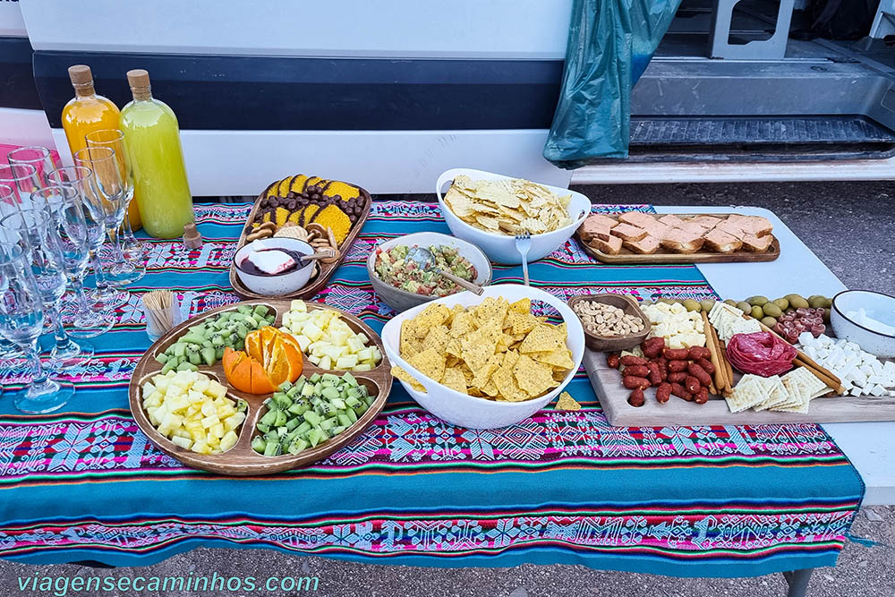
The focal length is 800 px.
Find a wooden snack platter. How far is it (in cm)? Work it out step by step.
Position in the image: (255, 403)
Edges: (133, 413), (389, 388)
Size in pixels = sqrt((389 - 133)**2 + (413 - 388)**2) = 257 px
Physical size ~ 30.3 cm
Distance from the camera = focal length * physical size / size in pixels = 800 * 30.3 / 257 = 94.3 cm
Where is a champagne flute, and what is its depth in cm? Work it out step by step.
Position in the image: (72, 268)
Edges: (62, 186), (80, 363)
Size in pixels = sqrt((80 - 62)**2 + (363 - 186)**2) = 178 px
Physical size ~ 23.5 cm
Distance from the camera = focal length * physical size / size in pixels = 800 * 23.5 / 178 = 105.6 cm
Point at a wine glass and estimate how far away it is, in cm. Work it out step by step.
Position in the image: (96, 239)
Edges: (80, 166), (99, 332)
Size in pixels = sqrt((99 - 80)**2 + (332 - 166)**2) = 167 px
Physical size ~ 23.7 cm
Distance from the camera = focal length * physical size / size in pixels = 800 * 23.7 / 167 = 113.5 cm
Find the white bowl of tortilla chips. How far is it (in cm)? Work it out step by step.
Position in the image: (488, 352)
Edges: (389, 359), (583, 350)
Size in pixels = sqrt((583 - 389)**2 + (359 - 350)**2) = 194 px
Physical size ~ 23.6 cm
Distance from the camera = focal length * physical size / size in pixels = 800 * 23.6 / 194 = 97.3 cm
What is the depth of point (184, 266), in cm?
128.7
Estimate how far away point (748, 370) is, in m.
1.043
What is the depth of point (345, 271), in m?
1.297
